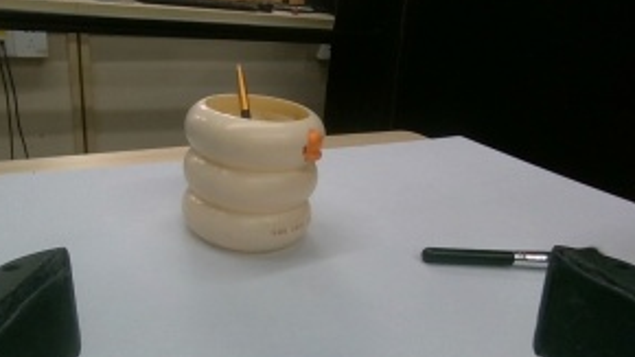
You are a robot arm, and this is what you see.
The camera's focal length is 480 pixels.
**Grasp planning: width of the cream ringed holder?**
The breadth of the cream ringed holder is about 95 millimeters.

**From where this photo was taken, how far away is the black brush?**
The black brush lies at roughly 372 millimeters from the camera.

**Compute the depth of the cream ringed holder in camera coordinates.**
The range from the camera to the cream ringed holder is 324 millimeters.

